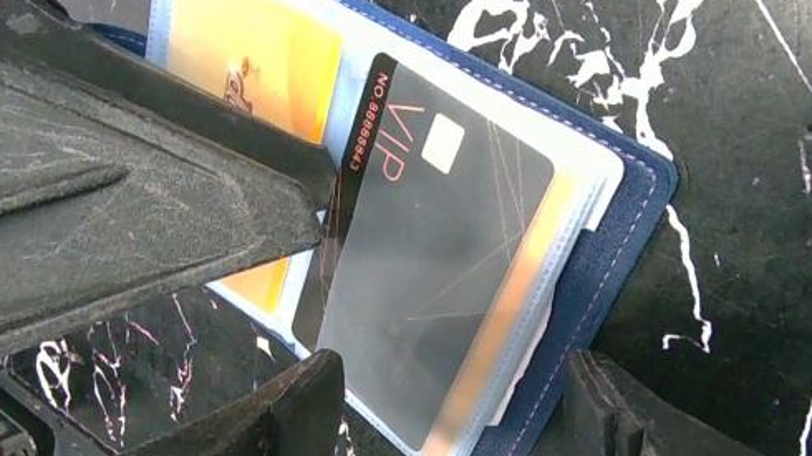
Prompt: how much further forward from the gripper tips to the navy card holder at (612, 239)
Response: ~1.3 centimeters

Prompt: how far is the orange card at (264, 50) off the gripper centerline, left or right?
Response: left: 4.8 centimeters

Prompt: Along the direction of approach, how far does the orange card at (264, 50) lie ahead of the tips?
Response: ~7.1 centimeters

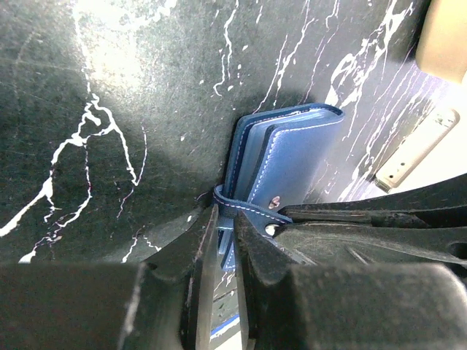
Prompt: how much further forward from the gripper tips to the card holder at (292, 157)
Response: ~1.9 centimeters

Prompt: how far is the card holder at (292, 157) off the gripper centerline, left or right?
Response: right: 3.4 centimeters

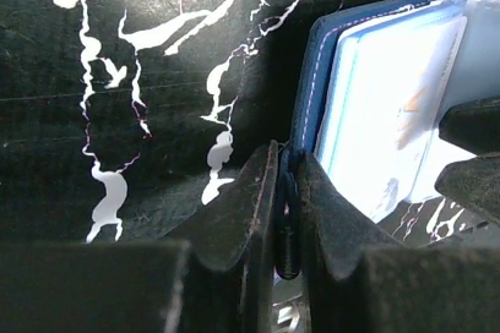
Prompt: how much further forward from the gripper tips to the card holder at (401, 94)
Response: ~2.5 centimeters

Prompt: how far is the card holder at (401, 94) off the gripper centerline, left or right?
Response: right: 3.8 centimeters

